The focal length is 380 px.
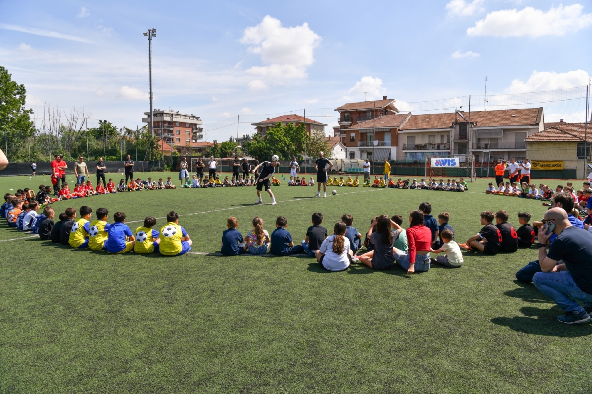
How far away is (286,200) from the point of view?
17.1 meters

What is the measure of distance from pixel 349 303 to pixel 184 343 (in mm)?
2203

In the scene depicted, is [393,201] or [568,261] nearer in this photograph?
[568,261]

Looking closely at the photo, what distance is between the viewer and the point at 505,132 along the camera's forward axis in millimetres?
54531

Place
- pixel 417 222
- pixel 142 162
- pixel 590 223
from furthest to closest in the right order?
pixel 142 162, pixel 590 223, pixel 417 222

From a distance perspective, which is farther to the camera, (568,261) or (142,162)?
(142,162)

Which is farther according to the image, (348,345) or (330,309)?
(330,309)

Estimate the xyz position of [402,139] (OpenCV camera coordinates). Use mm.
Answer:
(17515, -9428, 62906)

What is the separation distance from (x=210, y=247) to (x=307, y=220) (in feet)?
12.9

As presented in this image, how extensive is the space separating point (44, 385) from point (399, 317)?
3688 millimetres

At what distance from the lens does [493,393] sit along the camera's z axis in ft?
10.4

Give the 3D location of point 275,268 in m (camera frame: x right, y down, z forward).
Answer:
(-0.37, 1.27, 6.71)

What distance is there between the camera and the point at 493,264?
274 inches

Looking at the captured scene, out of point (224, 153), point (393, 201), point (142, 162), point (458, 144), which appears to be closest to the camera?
point (393, 201)

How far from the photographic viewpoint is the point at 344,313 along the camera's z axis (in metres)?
4.80

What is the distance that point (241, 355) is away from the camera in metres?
3.79

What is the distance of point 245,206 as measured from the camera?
15.2 m

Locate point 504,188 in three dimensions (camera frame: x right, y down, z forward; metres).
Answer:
(11.52, -0.46, 21.05)

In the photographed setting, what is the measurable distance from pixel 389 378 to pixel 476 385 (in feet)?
2.39

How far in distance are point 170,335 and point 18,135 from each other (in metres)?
50.5

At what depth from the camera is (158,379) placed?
3.38m

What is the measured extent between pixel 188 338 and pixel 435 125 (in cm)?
6164

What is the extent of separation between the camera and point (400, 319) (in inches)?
180
